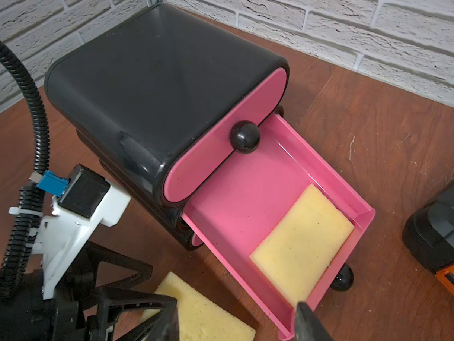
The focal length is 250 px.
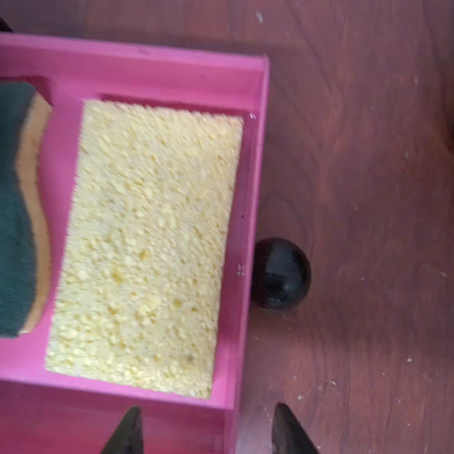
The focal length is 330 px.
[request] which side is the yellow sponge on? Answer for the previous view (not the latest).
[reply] right
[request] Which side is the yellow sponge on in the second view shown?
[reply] left
